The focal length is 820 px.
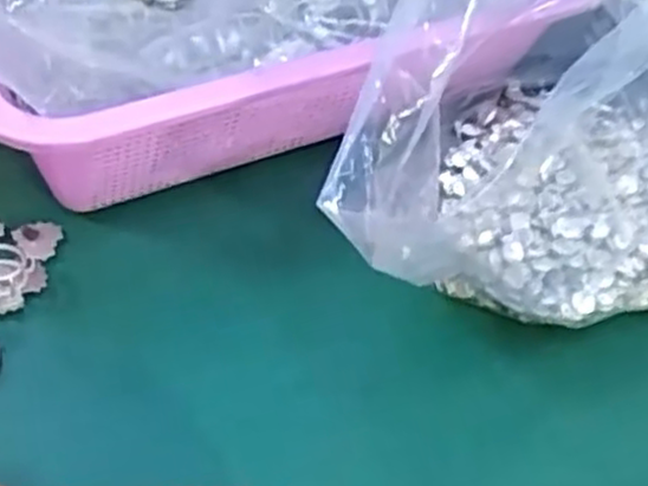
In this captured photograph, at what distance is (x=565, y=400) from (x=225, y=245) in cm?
15.2

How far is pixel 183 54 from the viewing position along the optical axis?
14.24 inches

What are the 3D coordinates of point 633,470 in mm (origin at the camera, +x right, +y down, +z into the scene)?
(114, 85, 326)

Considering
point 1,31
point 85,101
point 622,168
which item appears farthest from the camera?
point 622,168

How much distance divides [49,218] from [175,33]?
0.335 ft

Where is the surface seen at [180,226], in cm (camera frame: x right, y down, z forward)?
(-6.5, -0.8, 36.2)

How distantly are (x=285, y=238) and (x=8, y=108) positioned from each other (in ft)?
0.447

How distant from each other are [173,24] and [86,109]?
114 millimetres

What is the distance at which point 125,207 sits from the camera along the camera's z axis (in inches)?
14.20

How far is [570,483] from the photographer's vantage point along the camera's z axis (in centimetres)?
31.8

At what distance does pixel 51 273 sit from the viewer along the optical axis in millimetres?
336

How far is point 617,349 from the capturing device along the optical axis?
1.186 ft

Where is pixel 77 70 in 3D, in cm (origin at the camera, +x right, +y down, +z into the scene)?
(-9.3, -6.5, 30.1)

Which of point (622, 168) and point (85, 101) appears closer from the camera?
point (85, 101)

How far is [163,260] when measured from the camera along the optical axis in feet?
1.141

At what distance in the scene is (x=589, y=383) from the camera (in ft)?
1.143

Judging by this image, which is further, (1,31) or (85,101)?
(1,31)

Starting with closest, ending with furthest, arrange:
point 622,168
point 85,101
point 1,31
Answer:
point 85,101, point 1,31, point 622,168

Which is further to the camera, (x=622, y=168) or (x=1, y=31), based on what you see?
(x=622, y=168)

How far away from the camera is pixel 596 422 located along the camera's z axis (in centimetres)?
33.8

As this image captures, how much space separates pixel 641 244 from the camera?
0.339 meters

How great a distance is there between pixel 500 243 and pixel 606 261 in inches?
1.56

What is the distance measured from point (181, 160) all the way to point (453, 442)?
0.527 ft
